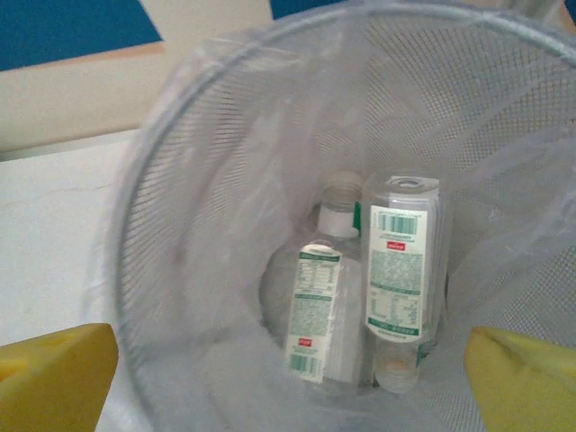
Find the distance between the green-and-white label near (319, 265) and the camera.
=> 12.5 in
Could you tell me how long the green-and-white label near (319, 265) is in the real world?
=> 4.6 in
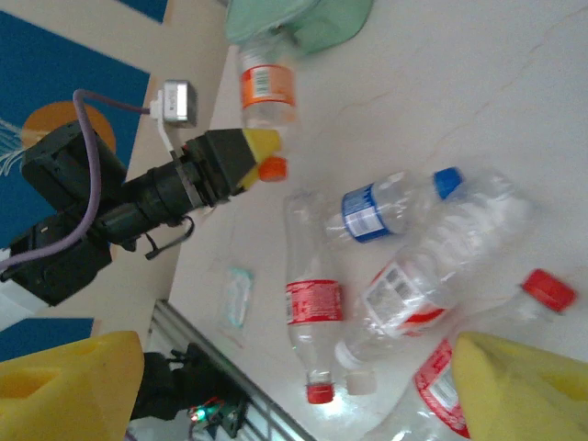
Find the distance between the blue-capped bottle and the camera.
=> 13.4 in
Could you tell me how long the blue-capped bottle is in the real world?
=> 5.7 in
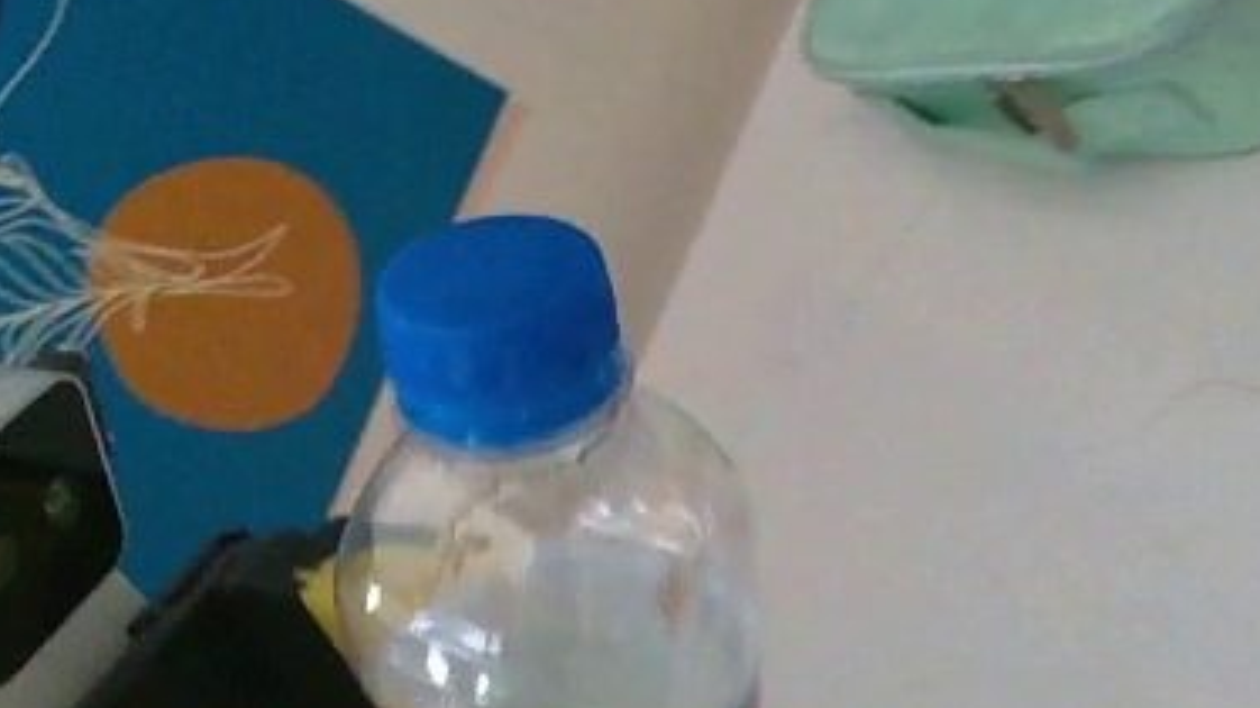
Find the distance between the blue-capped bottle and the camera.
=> 6.8 in
